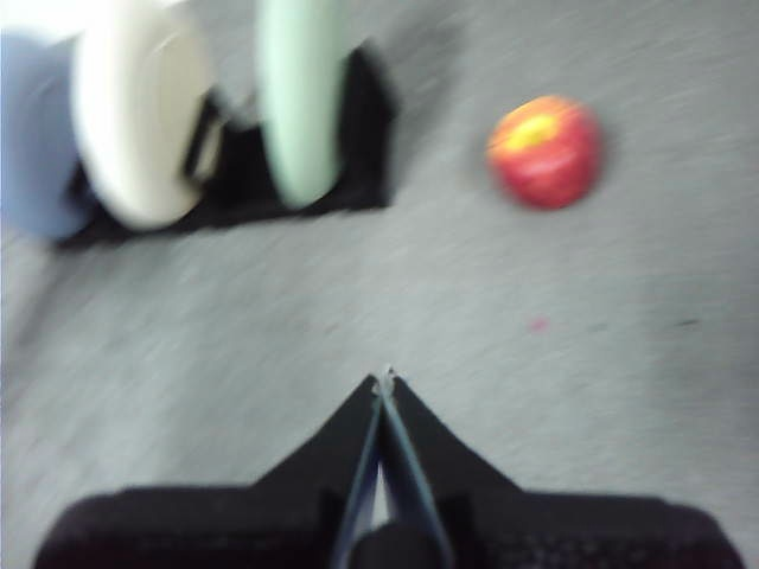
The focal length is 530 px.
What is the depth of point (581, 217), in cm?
39.3
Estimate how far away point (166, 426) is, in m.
0.44
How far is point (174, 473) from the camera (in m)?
0.42
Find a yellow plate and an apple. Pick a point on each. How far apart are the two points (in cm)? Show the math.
Yellow plate: pixel (135, 117), depth ≈ 39.1 cm
Apple: pixel (544, 151), depth ≈ 35.5 cm
Gap in the image plane ≈ 28.9 cm
Depth gap = 39.1 - 35.5 = 3.6 cm
Distance = √(gap in the image plane² + depth gap²) = √(28.9² + 3.6²) = 29.1 cm
